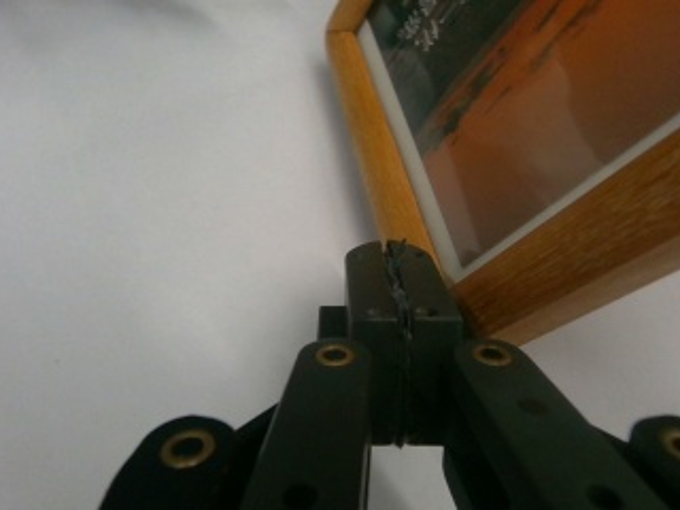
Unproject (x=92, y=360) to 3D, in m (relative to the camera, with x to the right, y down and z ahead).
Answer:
(-0.060, 0.026, 0.112)

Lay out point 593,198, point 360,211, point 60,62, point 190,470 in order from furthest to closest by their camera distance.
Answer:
point 60,62
point 360,211
point 593,198
point 190,470

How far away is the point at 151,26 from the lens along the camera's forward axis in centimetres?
17.3

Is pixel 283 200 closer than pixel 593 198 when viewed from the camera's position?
No

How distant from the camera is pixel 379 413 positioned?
0.244 feet

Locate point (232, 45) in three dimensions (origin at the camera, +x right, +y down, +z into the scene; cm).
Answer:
(-4.0, -7.8, 17.1)

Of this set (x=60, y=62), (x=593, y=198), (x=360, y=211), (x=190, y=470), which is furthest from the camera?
(x=60, y=62)

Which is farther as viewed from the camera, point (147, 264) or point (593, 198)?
point (147, 264)

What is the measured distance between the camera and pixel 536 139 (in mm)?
92

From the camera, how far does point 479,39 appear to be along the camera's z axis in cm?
10.7

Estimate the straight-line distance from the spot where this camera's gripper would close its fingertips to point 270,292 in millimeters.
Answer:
32

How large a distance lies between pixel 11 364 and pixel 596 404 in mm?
142

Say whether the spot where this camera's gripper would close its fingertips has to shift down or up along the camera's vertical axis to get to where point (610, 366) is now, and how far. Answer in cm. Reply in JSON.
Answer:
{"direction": "down", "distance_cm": 2.3}

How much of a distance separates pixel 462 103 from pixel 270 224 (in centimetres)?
6.2

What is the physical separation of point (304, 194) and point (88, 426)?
0.270 feet

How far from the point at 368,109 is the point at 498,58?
4.3 centimetres

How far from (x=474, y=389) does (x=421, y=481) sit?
5.4 centimetres

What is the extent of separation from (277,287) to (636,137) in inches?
3.45

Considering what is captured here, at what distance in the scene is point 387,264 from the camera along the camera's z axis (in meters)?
0.090

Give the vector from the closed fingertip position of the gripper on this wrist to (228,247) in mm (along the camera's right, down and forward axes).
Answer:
(-42, -9, 18)

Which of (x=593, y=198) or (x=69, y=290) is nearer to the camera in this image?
(x=593, y=198)

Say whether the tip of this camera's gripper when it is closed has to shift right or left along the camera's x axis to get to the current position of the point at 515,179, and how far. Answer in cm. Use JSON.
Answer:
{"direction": "right", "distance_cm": 2.6}

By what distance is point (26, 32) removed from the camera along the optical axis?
6.55 inches

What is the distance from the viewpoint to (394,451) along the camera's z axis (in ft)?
0.344

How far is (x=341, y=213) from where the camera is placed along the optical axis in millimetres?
139

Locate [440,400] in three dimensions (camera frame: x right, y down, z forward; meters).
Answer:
(0.016, 0.023, 0.073)

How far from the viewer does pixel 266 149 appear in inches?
5.85
